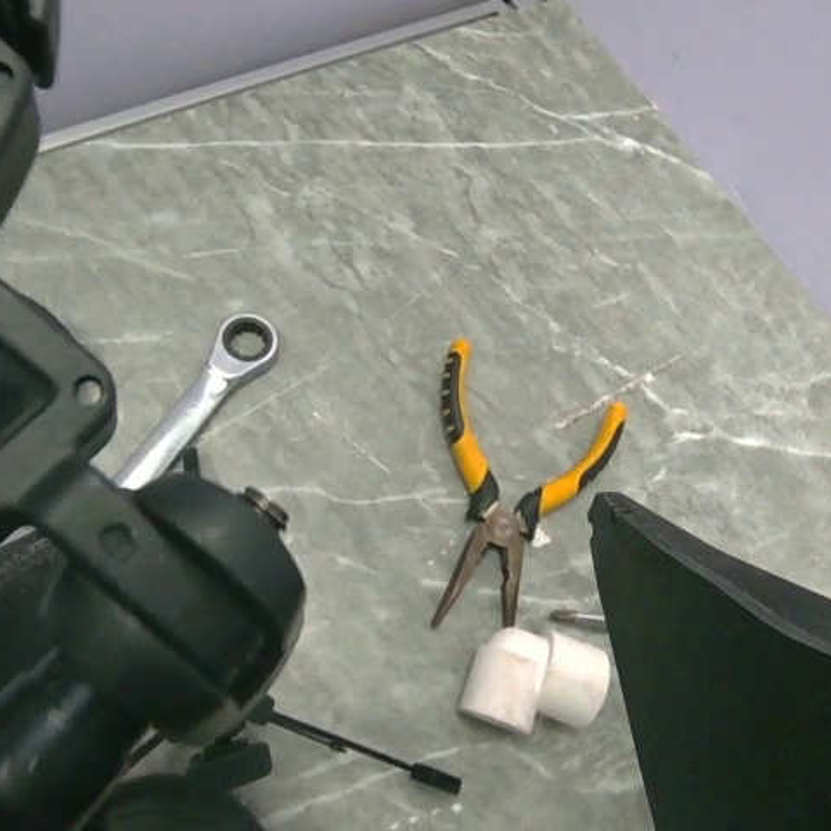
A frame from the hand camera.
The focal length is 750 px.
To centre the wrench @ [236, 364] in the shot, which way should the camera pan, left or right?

left

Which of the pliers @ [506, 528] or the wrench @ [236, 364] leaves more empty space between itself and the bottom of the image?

the wrench

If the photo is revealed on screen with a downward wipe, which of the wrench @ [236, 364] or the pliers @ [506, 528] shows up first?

the wrench

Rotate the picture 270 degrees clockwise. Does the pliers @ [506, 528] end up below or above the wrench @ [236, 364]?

above

